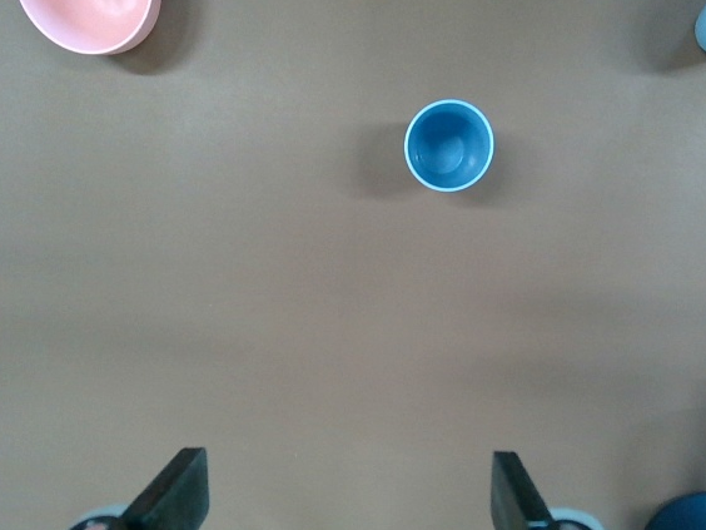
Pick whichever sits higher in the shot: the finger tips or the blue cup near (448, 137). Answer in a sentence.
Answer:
In the shot, the blue cup near (448, 137) appears higher than the finger tips.
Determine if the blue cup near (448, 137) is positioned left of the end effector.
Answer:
no
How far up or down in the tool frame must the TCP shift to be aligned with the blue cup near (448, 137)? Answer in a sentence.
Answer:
The gripper's vertical error to the blue cup near (448, 137), expressed in its own frame, is 17.8 centimeters up.
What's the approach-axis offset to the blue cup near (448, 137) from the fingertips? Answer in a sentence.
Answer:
Ignoring sideways offset, the blue cup near (448, 137) is ahead of the fingertips along the gripper's pointing direction by 38.3 centimeters.
